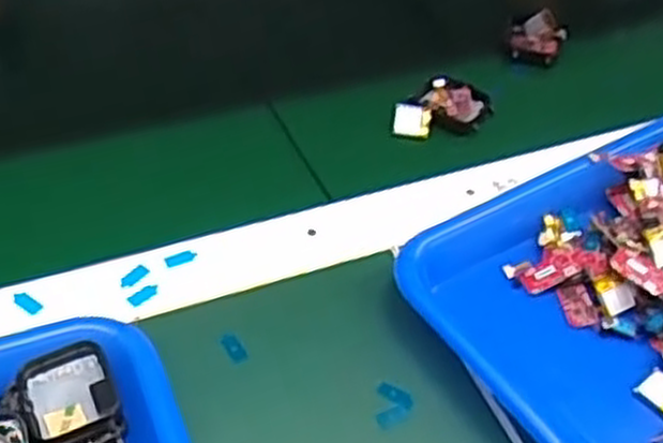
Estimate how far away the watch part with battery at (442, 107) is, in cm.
53.6
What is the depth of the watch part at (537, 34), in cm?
60.0
